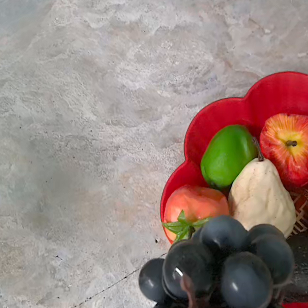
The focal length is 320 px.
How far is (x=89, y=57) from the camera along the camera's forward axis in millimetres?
459

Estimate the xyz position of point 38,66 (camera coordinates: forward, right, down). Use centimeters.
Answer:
(47.3, -15.7, -11.3)

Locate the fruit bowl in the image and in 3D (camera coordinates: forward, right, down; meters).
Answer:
(288, 86), at (0.328, 0.142, -0.066)

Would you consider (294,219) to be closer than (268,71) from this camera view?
Yes

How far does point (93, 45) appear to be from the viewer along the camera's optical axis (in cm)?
46.4

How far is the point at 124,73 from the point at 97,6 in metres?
0.121

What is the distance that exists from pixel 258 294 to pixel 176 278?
0.027 m

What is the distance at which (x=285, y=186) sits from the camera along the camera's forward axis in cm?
29.7

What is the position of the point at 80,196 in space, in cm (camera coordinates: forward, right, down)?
(39.1, -8.3, 4.7)

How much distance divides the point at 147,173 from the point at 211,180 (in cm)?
9.4

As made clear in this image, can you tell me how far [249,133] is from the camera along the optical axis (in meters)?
0.313

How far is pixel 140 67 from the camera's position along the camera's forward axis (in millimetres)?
434

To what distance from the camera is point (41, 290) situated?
0.364 m

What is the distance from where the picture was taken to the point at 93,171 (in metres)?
0.398

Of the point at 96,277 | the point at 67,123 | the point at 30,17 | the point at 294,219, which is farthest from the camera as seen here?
the point at 30,17

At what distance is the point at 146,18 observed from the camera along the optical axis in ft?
1.507

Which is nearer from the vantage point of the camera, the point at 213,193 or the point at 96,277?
the point at 213,193

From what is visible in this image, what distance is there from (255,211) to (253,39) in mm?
234
